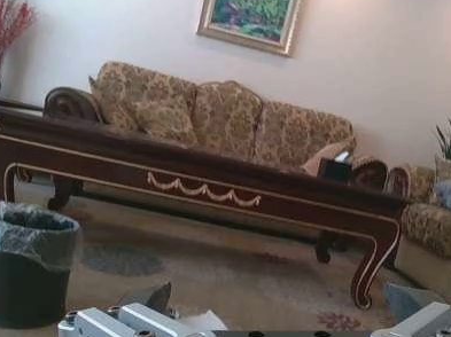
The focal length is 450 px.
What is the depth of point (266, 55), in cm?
378.7
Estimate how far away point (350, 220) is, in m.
1.86
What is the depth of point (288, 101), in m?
3.85
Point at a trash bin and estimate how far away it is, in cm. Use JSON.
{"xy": [30, 242], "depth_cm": 109.0}
